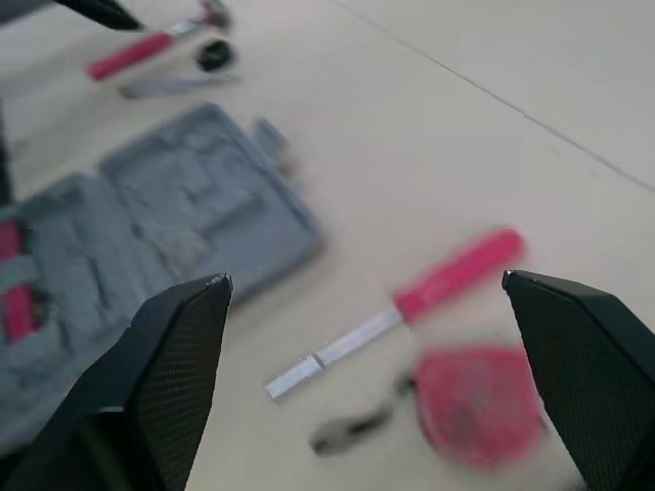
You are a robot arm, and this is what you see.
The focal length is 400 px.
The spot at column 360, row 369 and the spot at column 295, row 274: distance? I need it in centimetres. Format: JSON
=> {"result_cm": 7.7}
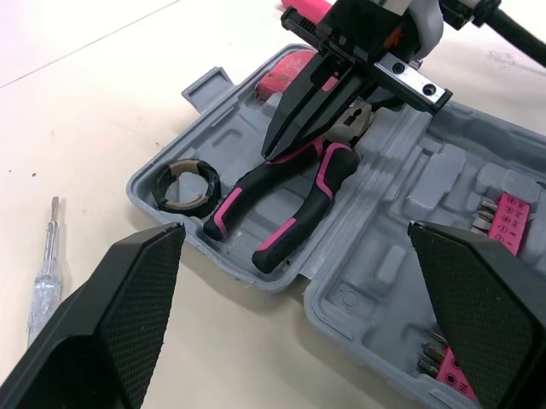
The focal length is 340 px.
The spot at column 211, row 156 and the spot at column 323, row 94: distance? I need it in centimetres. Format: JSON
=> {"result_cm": 8.6}
